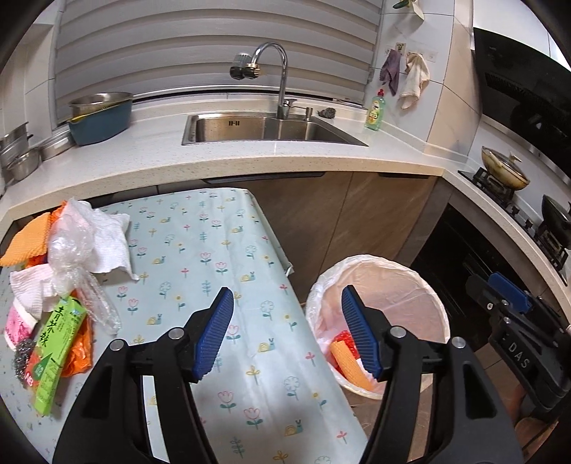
**How much distance lies between the table at (x=214, y=250) and pixel (x=427, y=94), point to point? Round it. Tell me briefly.**
Around 1.05 metres, point to point.

**How far does the camera sit from pixel (x=305, y=315)? Round it. Tell me briefly.**
Somewhere near 0.28 metres.

**Find the bin and give the pixel.**
(x=410, y=303)

**What is the distance between the camera and pixel (x=443, y=278)? Round it. Tell me briefly.**
Depth: 0.82 metres.

